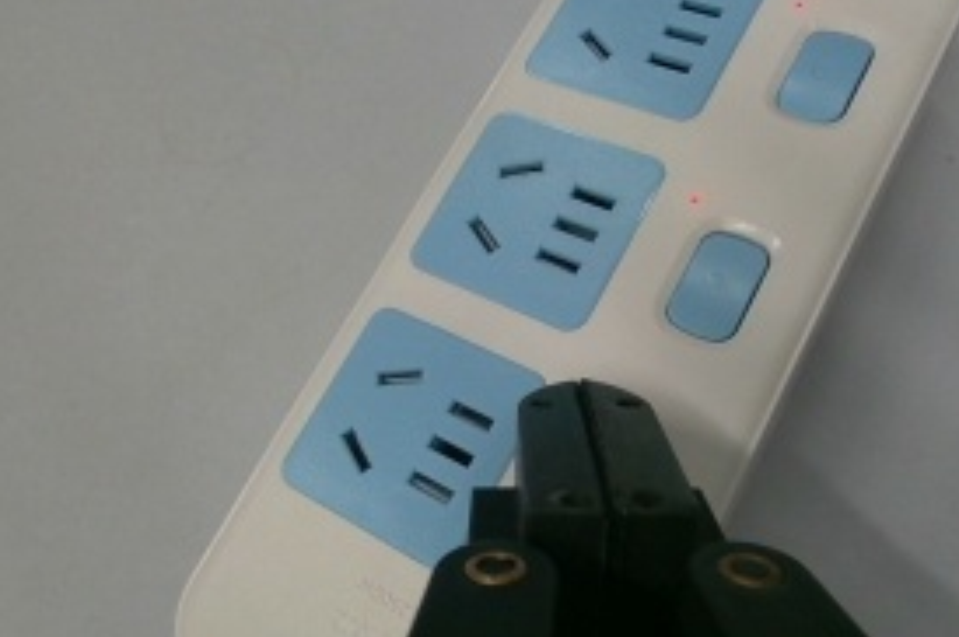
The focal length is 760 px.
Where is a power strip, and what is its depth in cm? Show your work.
Position in the image: (621, 246)
Edges: (406, 219), (763, 433)
Apparent size = √((763 − 406)² + (433 − 219)²) = 416 px
Actual size ≈ 7.0 cm
Distance = focal length × actual size / apparent size = 760 × 7.0 / 416 = 12.8 cm
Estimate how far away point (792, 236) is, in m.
0.117
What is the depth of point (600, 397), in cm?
10.8
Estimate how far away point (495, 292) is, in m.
0.125
